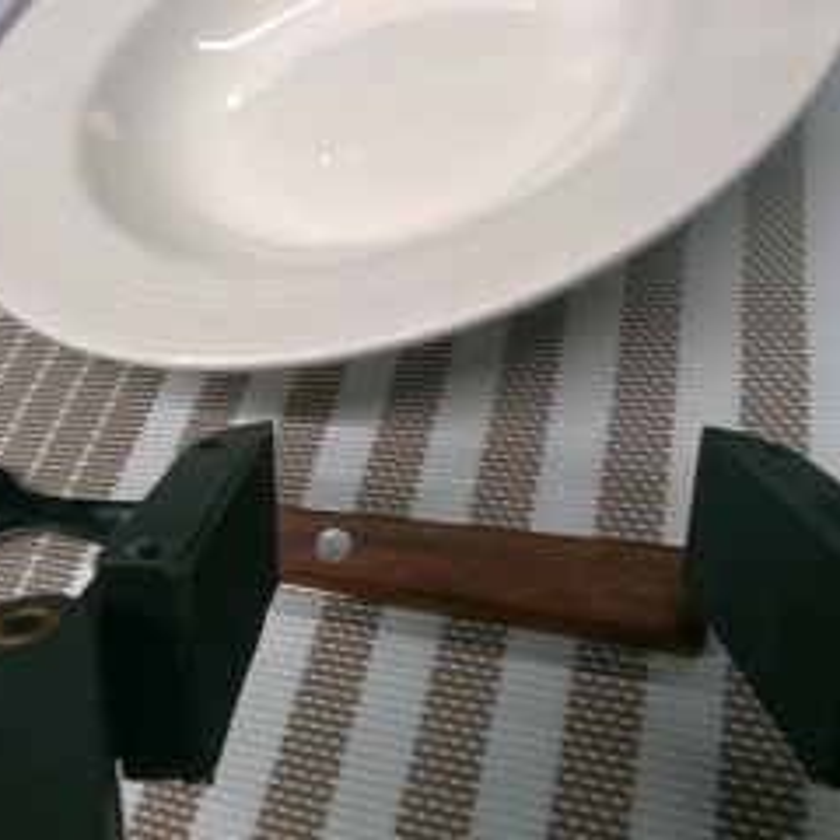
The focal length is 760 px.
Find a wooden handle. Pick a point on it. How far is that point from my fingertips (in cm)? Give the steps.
Where the fingertips would meet: at (468, 464), depth ~ 11.2 cm
Wooden handle: at (582, 586), depth ~ 12.2 cm
Forward = object depth - fingertip depth = 12.2 - 11.2 = 1.0 cm
Right of the fingertips ~ 1.9 cm
Down from the fingertips ~ 2.0 cm
Distance = sqrt(forward**2 + right**2 + down**2) = sqrt(1.0**2 + 1.9**2 + 2.0**2) = 2.9 cm
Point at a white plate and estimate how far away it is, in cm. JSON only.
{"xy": [278, 183], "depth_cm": 19.8}
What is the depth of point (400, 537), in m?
0.132
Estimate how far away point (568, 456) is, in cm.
14.3
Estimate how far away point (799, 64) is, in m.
0.133
